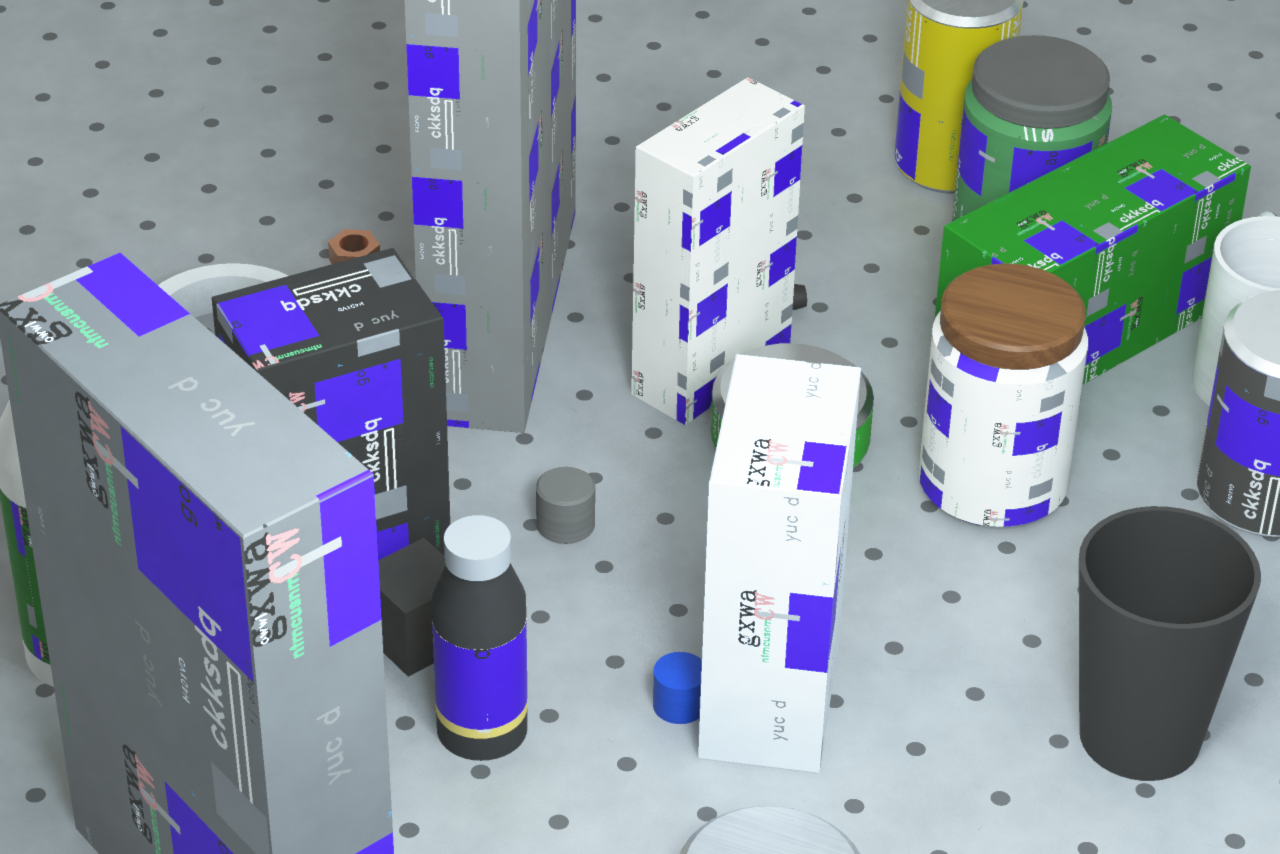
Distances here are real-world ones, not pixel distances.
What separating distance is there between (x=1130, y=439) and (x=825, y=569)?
13.11 inches

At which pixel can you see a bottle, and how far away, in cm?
(480, 643), 136.8 cm

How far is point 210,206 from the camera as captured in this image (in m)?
1.755

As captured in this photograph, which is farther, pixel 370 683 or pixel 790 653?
pixel 790 653

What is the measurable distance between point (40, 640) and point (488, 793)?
8.99 inches

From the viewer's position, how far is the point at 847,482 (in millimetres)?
1362

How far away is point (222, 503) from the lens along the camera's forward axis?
1.096m

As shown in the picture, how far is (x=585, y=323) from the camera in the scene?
1.676 metres

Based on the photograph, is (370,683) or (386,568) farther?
(386,568)

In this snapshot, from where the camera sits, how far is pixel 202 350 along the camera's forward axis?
1.165 m

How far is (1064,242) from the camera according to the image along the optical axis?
1.578m

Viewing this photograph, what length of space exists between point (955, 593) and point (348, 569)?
466mm

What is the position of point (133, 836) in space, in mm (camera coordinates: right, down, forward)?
(-222, 180, 1318)

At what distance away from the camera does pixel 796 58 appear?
1.887m

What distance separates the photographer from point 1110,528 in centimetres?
139.0

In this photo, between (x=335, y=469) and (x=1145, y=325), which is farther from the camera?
(x=1145, y=325)

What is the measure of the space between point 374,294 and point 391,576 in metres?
0.140

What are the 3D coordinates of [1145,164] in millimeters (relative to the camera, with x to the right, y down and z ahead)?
(275, -143, 1635)
